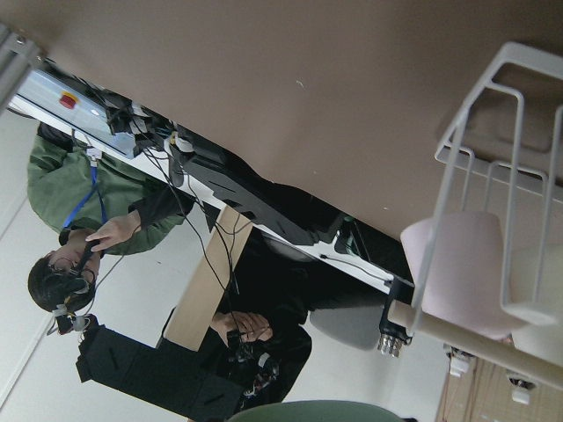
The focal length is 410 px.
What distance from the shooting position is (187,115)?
51.6 centimetres

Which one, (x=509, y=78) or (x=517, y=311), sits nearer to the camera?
(x=517, y=311)

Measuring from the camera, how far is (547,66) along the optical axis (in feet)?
0.803

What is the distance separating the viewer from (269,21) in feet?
1.038

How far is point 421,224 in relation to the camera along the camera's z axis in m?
0.309

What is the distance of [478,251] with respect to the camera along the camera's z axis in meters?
0.289

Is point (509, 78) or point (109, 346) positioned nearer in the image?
point (509, 78)

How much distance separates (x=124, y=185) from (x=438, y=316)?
1.326m

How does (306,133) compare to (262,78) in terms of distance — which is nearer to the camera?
(262,78)

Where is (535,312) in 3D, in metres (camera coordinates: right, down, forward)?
(0.133, 0.052, 0.213)

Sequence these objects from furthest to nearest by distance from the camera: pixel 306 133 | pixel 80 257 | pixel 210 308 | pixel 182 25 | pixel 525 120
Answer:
pixel 80 257 > pixel 210 308 > pixel 306 133 > pixel 182 25 > pixel 525 120

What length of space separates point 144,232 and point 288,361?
722mm

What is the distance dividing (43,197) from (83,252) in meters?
0.323

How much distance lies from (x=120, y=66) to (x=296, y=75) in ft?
0.747

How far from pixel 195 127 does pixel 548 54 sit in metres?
0.404

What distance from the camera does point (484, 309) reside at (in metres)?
0.276

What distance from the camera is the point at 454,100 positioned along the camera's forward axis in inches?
12.50

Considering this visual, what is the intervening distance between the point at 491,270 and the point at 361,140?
0.185m

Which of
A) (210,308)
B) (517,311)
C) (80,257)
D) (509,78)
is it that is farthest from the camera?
(80,257)

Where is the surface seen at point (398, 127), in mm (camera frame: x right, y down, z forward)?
(107, -79, 375)

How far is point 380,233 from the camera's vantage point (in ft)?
2.056

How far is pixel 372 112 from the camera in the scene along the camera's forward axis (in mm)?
369

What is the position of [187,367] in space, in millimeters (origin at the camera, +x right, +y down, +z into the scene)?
(-242, 396, 1053)
